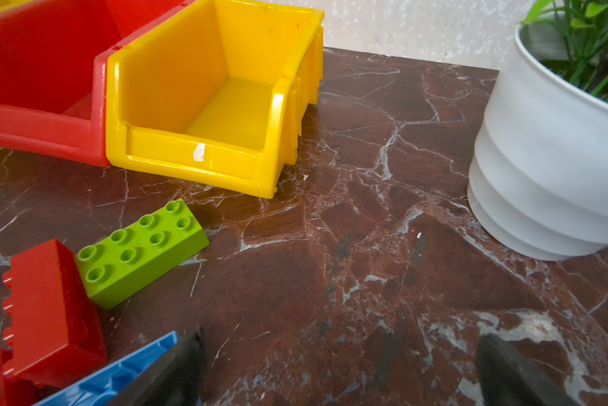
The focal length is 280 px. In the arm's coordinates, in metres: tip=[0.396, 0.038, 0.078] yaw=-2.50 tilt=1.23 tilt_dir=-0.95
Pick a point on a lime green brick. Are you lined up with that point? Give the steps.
Lime green brick: at (140, 253)
Going straight down, the gripper lands at: (330, 389)
Offset right in the picture ≈ -0.117 m
Offset up in the picture ≈ 0.059 m
Picture right, in the arm's axes = (cos(yaw), sin(yaw)) = (cos(-2.50), sin(-2.50)) = (-0.801, -0.598)
Picture up, in the arm's axes = (-sin(yaw), cos(yaw)) = (0.598, -0.801)
Move = offset right · picture right + offset up · picture up = -0.117 · (-0.801, -0.598) + 0.059 · (0.598, -0.801) = (0.129, 0.023) m
Target = tip + move = (0.396, 0.038) + (0.129, 0.023) = (0.525, 0.061) m
Distance to move = √(0.129² + 0.023²) = 0.131 m
Lined up (within 0.02 m)? 0.131 ≥ 0.02, so no
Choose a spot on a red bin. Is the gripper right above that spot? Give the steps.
Red bin: at (35, 123)
Going straight down, the gripper lands at: (330, 389)
Offset right in the picture ≈ -0.217 m
Offset up in the picture ≈ 0.137 m
Picture right, in the arm's axes = (cos(yaw), sin(yaw)) = (cos(-2.50), sin(-2.50)) = (-0.801, -0.598)
Picture up, in the arm's axes = (-sin(yaw), cos(yaw)) = (0.598, -0.801)
Move = offset right · picture right + offset up · picture up = -0.217 · (-0.801, -0.598) + 0.137 · (0.598, -0.801) = (0.256, 0.020) m
Target = tip + move = (0.396, 0.038) + (0.256, 0.020) = (0.652, 0.058) m
Distance to move = √(0.256² + 0.020²) = 0.257 m
Lined up (within 0.02 m)? 0.257 ≥ 0.02, so no
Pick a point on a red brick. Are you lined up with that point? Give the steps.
Red brick: at (55, 314)
Going straight down, the gripper lands at: (330, 389)
Offset right in the picture ≈ -0.134 m
Offset up in the picture ≈ 0.021 m
Picture right, in the arm's axes = (cos(yaw), sin(yaw)) = (cos(-2.50), sin(-2.50)) = (-0.801, -0.598)
Picture up, in the arm's axes = (-sin(yaw), cos(yaw)) = (0.598, -0.801)
Move = offset right · picture right + offset up · picture up = -0.134 · (-0.801, -0.598) + 0.021 · (0.598, -0.801) = (0.120, 0.063) m
Target = tip + move = (0.396, 0.038) + (0.120, 0.063) = (0.516, 0.101) m
Distance to move = √(0.120² + 0.063²) = 0.136 m
Lined up (within 0.02 m)? 0.136 ≥ 0.02, so no
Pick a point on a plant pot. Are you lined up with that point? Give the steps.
Plant pot: at (571, 169)
Going straight down, the gripper lands at: (330, 389)
Offset right in the picture ≈ 0.115 m
Offset up in the picture ≈ 0.074 m
Picture right, in the arm's axes = (cos(yaw), sin(yaw)) = (cos(-2.50), sin(-2.50)) = (-0.801, -0.598)
Picture up, in the arm's axes = (-sin(yaw), cos(yaw)) = (0.598, -0.801)
Move = offset right · picture right + offset up · picture up = 0.115 · (-0.801, -0.598) + 0.074 · (0.598, -0.801) = (-0.048, -0.128) m
Target = tip + move = (0.396, 0.038) + (-0.048, -0.128) = (0.348, -0.090) m
Distance to move = √((-0.048)² + (-0.128)²) = 0.137 m
Lined up (within 0.02 m)? 0.137 ≥ 0.02, so no
